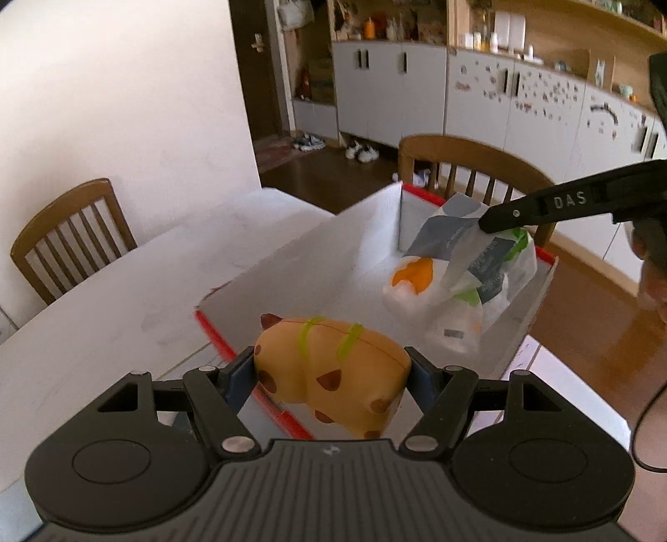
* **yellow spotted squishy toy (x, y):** 334,367
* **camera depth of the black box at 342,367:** not in frame
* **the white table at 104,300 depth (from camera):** 16.2 in
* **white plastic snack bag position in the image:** 459,275
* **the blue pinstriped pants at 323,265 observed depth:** blue pinstriped pants not found
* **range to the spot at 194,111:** 38.4 in
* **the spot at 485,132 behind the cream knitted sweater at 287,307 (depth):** not in this picture
